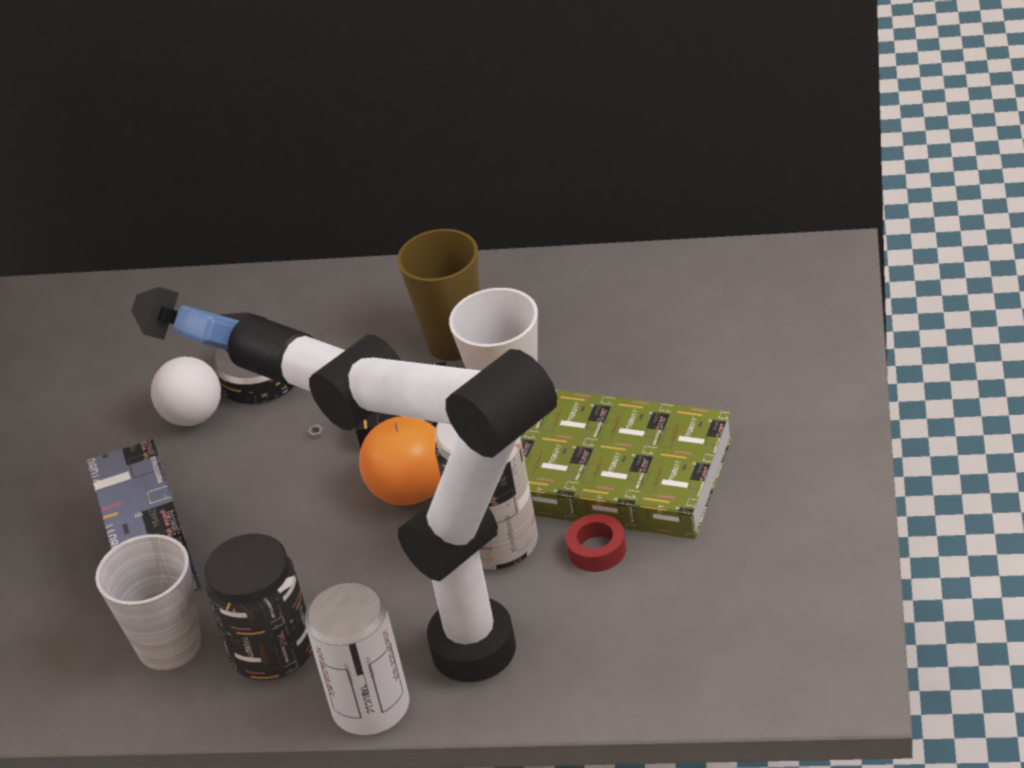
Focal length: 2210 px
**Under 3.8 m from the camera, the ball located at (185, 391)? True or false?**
true

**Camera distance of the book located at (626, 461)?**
approx. 1.97 m

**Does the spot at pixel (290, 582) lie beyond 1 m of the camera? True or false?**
true

